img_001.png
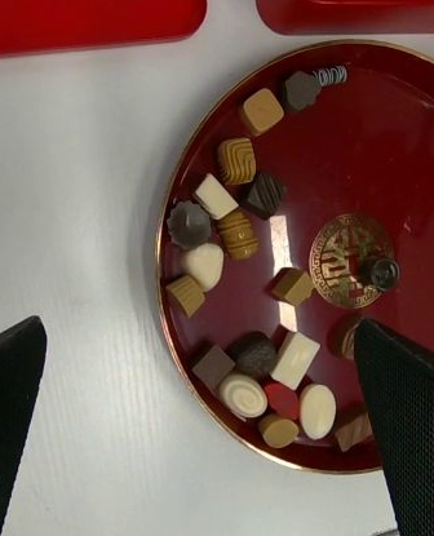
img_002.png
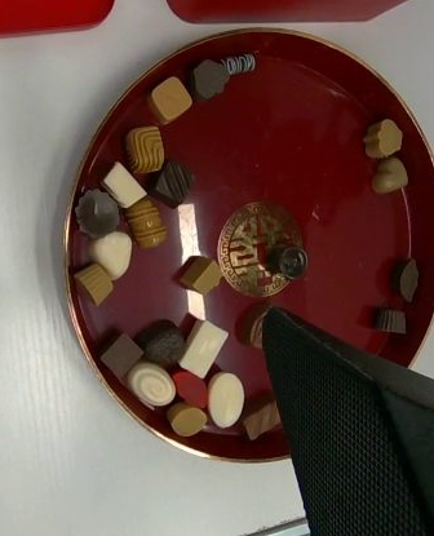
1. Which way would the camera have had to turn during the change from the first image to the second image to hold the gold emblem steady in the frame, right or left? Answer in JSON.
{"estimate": "left"}
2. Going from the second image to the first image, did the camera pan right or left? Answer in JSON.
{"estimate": "left"}
